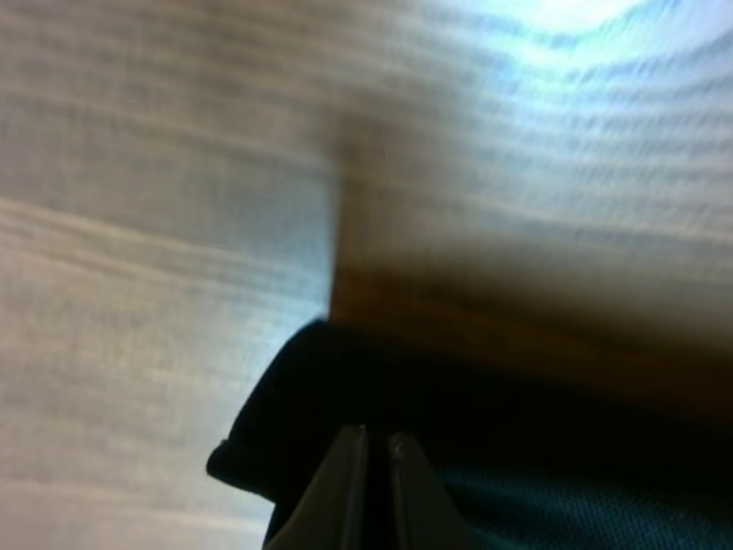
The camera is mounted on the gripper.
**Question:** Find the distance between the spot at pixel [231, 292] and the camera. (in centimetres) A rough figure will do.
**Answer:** 20 cm

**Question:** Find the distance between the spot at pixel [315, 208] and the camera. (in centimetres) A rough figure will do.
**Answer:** 18 cm

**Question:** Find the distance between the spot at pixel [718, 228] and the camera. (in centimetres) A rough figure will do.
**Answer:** 17 cm

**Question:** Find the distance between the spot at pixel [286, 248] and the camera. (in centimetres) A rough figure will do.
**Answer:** 19 cm

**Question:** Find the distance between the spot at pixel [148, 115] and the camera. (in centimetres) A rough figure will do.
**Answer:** 17 cm

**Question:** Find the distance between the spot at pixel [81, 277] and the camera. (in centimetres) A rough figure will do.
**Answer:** 20 cm

